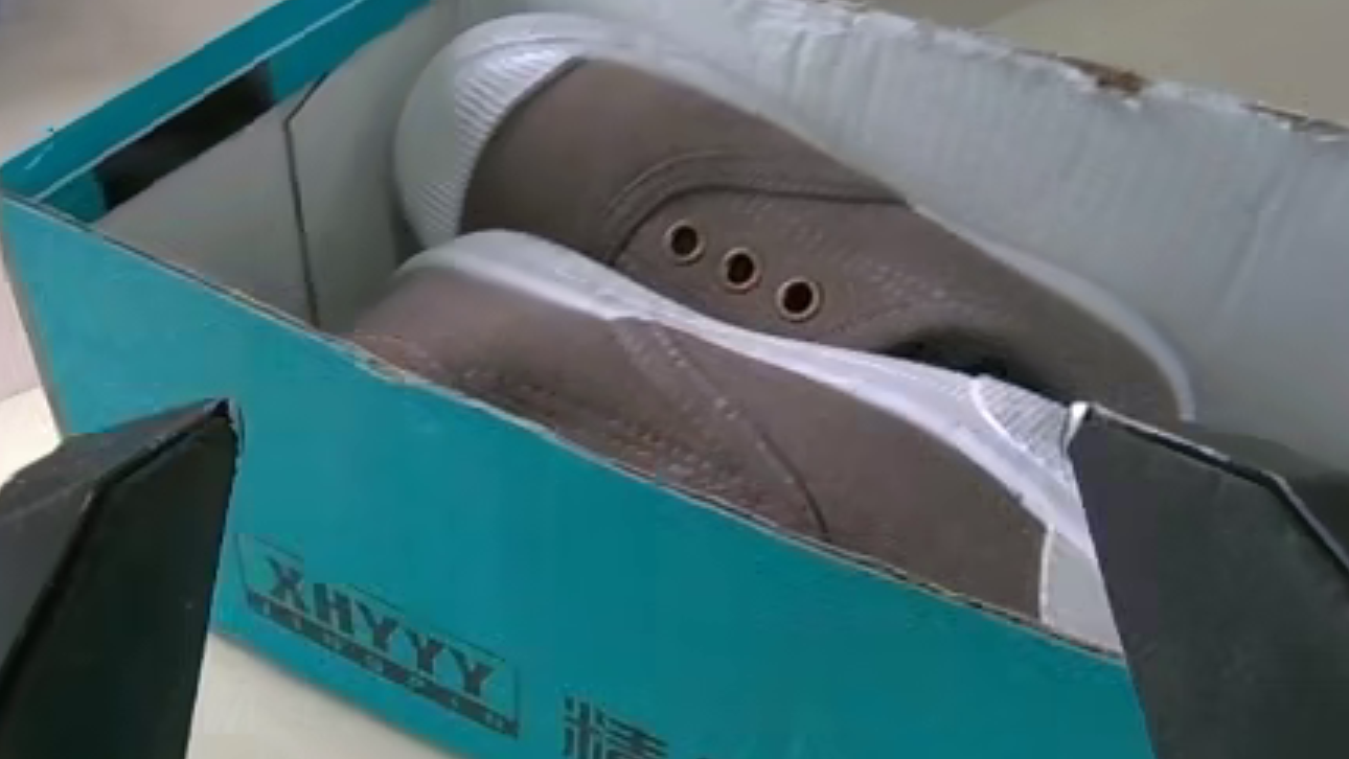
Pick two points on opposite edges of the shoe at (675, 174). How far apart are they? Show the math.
True size ≈ 13.6 cm
Edge pixels: (407, 105), (1081, 280)
Size in pixels = √((1081 − 407)² + (280 − 105)²) = 696 px
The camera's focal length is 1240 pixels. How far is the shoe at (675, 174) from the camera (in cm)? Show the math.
Depth = focal length × true size ÷ size in pixels = 1240 × 13.6 ÷ 696 = 24.2 cm
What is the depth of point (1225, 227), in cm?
22.0
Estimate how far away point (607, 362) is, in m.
0.195
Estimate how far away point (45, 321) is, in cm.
18.4
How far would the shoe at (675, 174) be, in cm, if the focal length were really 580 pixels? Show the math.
Depth = focal length × true size ÷ size in pixels = 580 × 13.6 ÷ 696 = 11.3 cm
